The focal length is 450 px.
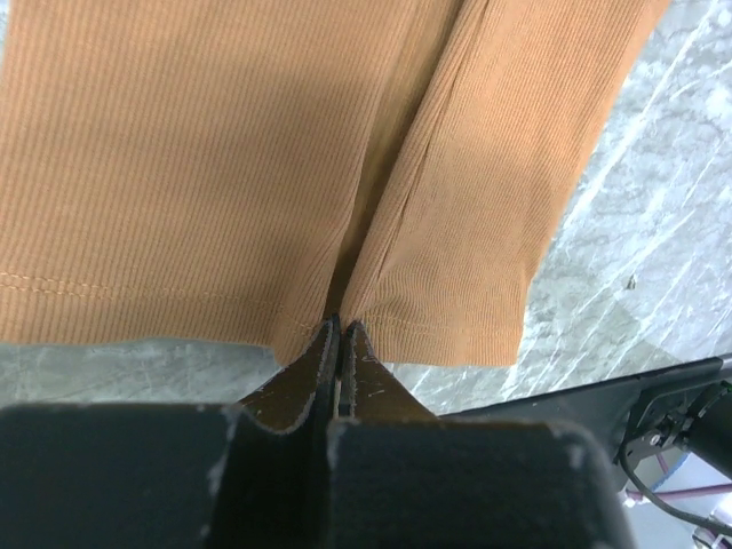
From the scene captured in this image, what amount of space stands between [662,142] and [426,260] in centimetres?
14.6

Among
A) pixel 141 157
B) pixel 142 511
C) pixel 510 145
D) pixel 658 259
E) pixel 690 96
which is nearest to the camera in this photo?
pixel 142 511

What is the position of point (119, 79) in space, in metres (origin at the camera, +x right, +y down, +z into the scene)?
(-0.058, -0.047, 0.105)

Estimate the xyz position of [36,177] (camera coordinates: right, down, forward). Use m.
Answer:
(-0.077, -0.024, 0.104)

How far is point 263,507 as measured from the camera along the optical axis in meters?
0.049

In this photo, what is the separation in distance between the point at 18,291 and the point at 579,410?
30.4 cm

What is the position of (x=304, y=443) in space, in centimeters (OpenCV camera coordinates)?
(-0.7, 1.9, 5.2)

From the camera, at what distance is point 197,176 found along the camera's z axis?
12.2 centimetres

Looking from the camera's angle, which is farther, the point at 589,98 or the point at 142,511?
the point at 589,98

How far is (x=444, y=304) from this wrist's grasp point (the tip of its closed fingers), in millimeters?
47

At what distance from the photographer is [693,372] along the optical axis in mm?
355

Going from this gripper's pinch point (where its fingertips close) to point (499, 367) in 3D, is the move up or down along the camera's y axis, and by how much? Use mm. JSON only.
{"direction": "down", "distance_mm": 30}

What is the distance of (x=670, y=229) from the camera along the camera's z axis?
25.4 cm

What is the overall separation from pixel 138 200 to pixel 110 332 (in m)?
0.038

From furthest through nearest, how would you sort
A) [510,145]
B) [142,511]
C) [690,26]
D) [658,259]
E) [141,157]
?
[658,259], [690,26], [510,145], [141,157], [142,511]

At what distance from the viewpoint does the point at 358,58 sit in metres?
0.125

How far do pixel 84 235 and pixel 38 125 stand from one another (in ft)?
0.089

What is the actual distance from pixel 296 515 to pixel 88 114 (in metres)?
0.101

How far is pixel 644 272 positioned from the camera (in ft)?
0.856

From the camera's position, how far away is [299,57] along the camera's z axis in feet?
0.397

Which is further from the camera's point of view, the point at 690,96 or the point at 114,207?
the point at 690,96

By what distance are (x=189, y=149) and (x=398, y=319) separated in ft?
0.295

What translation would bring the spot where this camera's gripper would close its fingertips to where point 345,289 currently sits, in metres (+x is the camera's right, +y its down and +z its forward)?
(0.000, -0.013, 0.003)

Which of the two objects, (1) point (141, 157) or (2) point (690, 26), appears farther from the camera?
(2) point (690, 26)

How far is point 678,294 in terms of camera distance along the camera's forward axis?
0.956ft

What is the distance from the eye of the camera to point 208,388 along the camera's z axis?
160 mm

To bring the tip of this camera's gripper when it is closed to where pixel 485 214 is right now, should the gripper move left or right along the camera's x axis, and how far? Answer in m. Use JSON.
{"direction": "right", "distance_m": 0.053}
